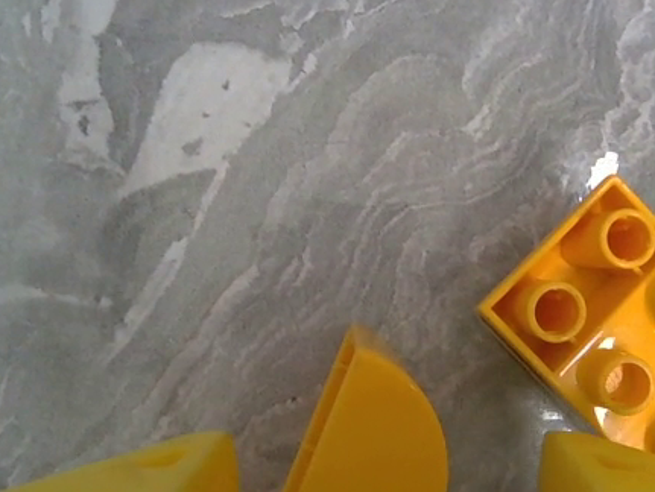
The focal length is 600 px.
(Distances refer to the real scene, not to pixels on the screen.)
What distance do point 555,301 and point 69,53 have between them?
0.097 m

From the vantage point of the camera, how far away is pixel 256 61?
113mm

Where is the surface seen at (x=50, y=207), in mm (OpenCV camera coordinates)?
(-50, -7, 113)

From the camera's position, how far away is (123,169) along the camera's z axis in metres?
0.113

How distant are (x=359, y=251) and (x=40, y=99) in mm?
65

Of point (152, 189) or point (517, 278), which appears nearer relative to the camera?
point (517, 278)

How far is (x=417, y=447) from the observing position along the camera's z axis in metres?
0.078

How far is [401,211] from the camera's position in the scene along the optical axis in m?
0.112

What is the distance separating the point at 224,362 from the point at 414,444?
4.6 centimetres

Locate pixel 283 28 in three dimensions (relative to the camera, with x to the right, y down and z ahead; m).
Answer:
(-0.008, -0.041, 0.113)

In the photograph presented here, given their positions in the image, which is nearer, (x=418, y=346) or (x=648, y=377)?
(x=648, y=377)

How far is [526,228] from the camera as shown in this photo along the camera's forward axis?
0.366 feet

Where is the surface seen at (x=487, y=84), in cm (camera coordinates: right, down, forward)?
(3.1, -3.1, 11.2)

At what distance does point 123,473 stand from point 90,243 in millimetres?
49

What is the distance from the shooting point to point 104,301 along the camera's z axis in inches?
4.43

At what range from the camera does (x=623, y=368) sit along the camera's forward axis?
0.296 ft

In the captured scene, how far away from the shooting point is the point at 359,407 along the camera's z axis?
8.1cm

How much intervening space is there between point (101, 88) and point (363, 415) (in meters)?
0.077

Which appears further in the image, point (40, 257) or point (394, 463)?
point (40, 257)

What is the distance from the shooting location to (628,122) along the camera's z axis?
0.366 feet

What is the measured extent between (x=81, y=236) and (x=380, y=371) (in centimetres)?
6.4
